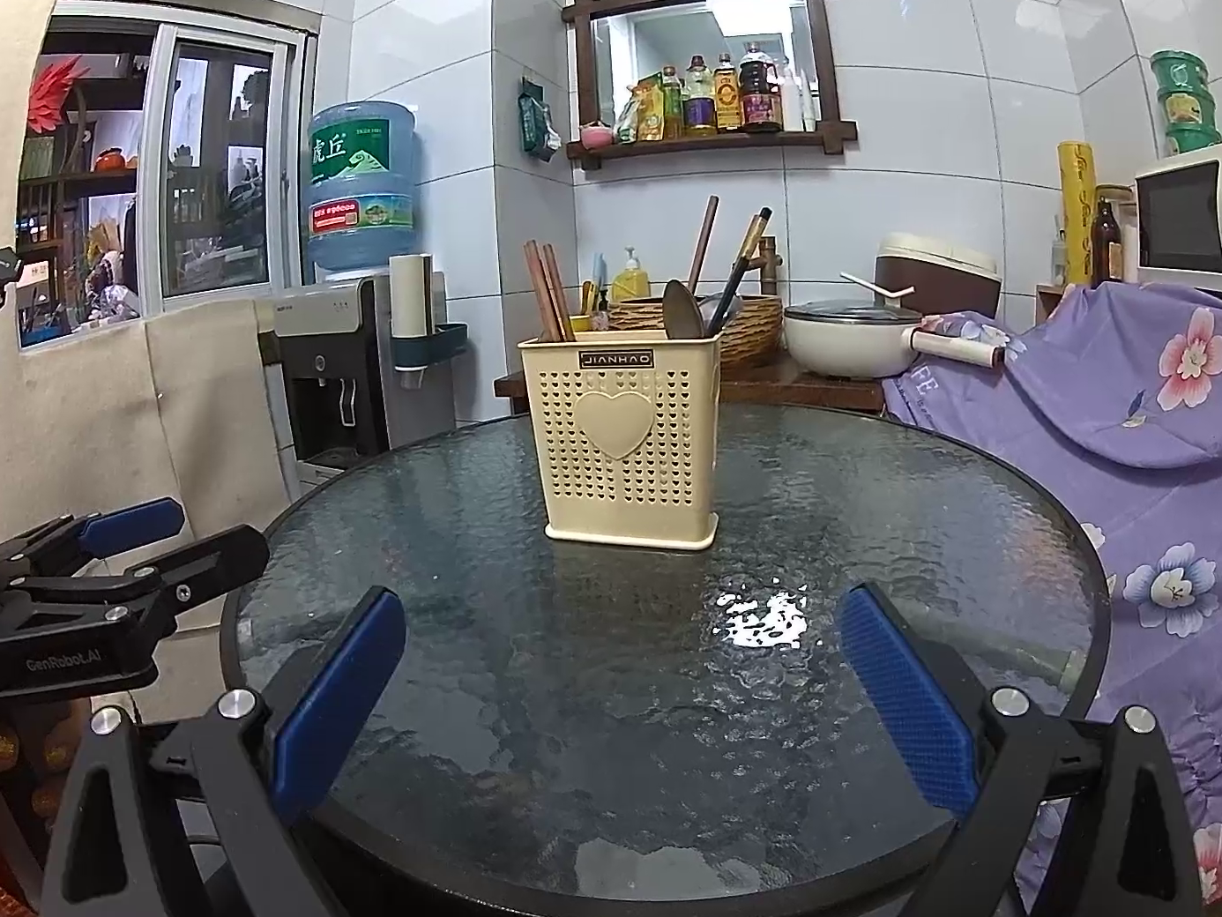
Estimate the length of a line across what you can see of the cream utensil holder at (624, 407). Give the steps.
Actual size ≈ 13.4 cm
Opposite edges: (535, 439), (715, 439)
Size in the image = 715 - 535 = 180 px
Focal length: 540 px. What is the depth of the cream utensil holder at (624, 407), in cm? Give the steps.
Depth = focal length · actual size / size in the image = 540 · 13.4 / 180 = 40.2 cm
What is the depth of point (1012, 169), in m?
1.021
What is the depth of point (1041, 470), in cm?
62.3
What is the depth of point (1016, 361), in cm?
74.1
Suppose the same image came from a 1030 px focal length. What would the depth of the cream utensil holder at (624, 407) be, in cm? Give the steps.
Depth = focal length · actual size / size in the image = 1030 · 13.4 / 180 = 76.7 cm
